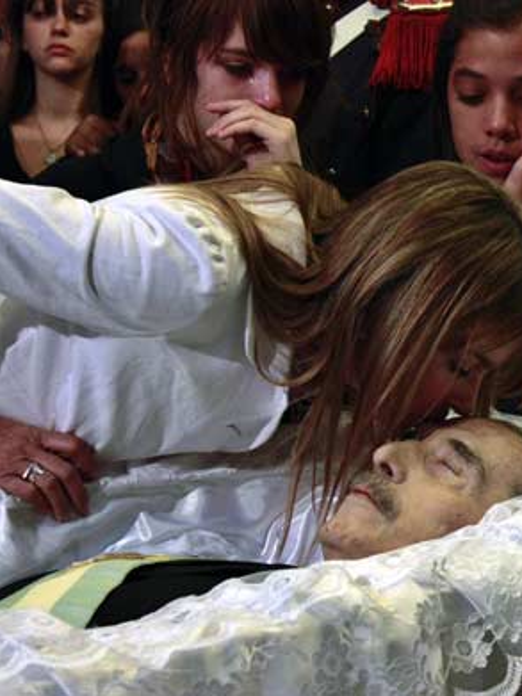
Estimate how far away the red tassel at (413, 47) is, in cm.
263.7
